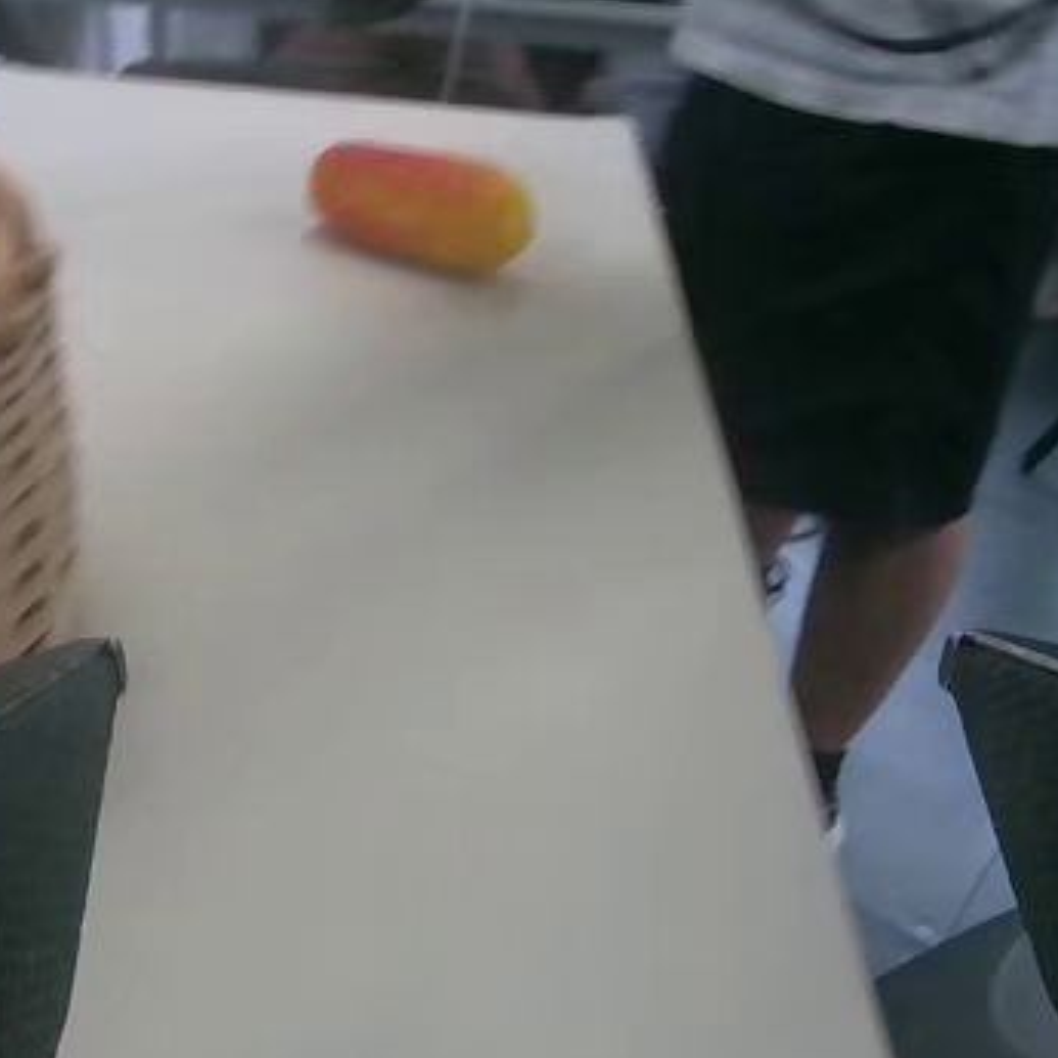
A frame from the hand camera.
How long is the red-to-yellow mango at (x=449, y=213), measured along its longest visible side (centimeters)? Roughly is fine. Write numbers in words.
Ten centimetres.
What's the red-to-yellow mango at (x=449, y=213)'s width (centimeters)? Roughly is fine. Write numbers in words.
Five centimetres.
please estimate depth for the red-to-yellow mango at (x=449, y=213)
Give it in centimeters. Roughly is fine. Write numbers in words.
Fifty-one centimetres.
